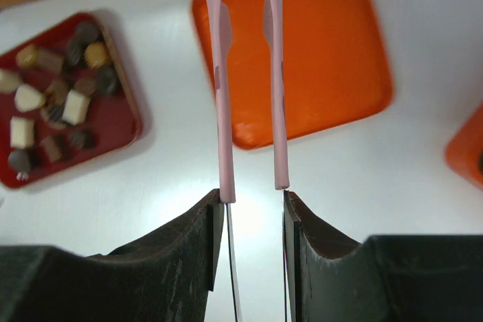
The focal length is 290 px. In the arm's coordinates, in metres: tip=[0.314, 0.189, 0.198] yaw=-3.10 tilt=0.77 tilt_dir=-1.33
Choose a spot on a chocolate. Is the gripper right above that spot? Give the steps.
Chocolate: at (108, 84)
Spot straight below the gripper: (293, 156)
Error right in the picture ≈ -0.221 m
Error up in the picture ≈ 0.086 m
Picture right, in the arm's axes = (cos(yaw), sin(yaw)) = (cos(-3.10), sin(-3.10)) = (-0.999, -0.042)
Picture up, in the arm's axes = (-sin(yaw), cos(yaw)) = (0.042, -0.999)
Move = error right · picture right + error up · picture up = -0.221 · (-0.999, -0.042) + 0.086 · (0.042, -0.999) = (0.224, -0.077) m
Target = tip + move = (0.314, 0.189) + (0.224, -0.077) = (0.538, 0.112) m
Distance to move = √(0.224² + (-0.077)²) = 0.237 m
Lined up (within 0.02 m)? 0.237 ≥ 0.02, so no
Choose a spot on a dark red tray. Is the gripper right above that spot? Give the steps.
Dark red tray: at (112, 122)
Spot straight below the gripper: (293, 156)
Error right in the picture ≈ -0.229 m
Error up in the picture ≈ 0.042 m
Picture right, in the arm's axes = (cos(yaw), sin(yaw)) = (cos(-3.10), sin(-3.10)) = (-0.999, -0.042)
Picture up, in the arm's axes = (-sin(yaw), cos(yaw)) = (0.042, -0.999)
Move = error right · picture right + error up · picture up = -0.229 · (-0.999, -0.042) + 0.042 · (0.042, -0.999) = (0.231, -0.032) m
Target = tip + move = (0.314, 0.189) + (0.231, -0.032) = (0.545, 0.157) m
Distance to move = √(0.231² + (-0.032)²) = 0.233 m
Lined up (within 0.02 m)? 0.233 ≥ 0.02, so no
